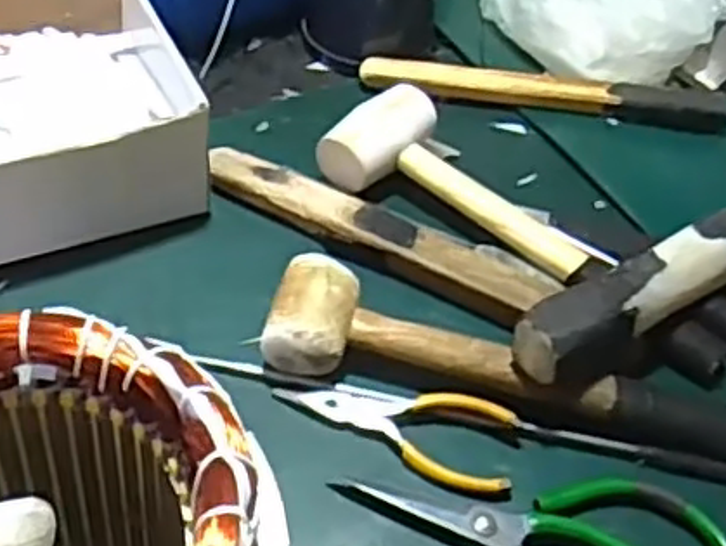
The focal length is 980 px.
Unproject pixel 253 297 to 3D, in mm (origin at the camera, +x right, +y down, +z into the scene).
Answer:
(-64, 13, 576)

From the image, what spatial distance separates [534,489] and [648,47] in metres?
0.36

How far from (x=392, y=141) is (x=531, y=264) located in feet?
0.37

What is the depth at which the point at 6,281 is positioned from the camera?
21.49 inches

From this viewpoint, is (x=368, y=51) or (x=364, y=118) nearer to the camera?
(x=364, y=118)

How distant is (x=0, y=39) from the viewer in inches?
24.59

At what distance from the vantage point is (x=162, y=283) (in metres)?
0.57

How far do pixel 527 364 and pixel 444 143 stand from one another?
0.21 metres

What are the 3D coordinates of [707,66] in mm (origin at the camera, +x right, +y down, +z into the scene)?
(257, -155, 729)

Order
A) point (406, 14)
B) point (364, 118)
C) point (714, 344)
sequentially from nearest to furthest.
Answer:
point (714, 344) → point (364, 118) → point (406, 14)

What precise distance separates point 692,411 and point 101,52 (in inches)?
16.67

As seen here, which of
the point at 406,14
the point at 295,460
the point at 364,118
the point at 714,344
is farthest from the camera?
the point at 406,14

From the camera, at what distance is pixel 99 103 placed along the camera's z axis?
23.82 inches

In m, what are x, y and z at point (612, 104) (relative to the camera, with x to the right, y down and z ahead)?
(0.177, -0.120, 0.694)

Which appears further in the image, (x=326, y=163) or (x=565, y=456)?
(x=326, y=163)

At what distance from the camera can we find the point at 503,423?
0.51 meters

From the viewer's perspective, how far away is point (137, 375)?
30.6 centimetres

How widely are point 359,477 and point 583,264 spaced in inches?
7.41

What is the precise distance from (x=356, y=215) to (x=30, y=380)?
28.8 centimetres

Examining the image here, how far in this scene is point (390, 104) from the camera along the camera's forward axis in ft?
2.01

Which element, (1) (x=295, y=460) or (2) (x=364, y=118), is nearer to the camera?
(1) (x=295, y=460)

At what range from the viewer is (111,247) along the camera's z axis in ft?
1.88

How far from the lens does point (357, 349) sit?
0.52 m
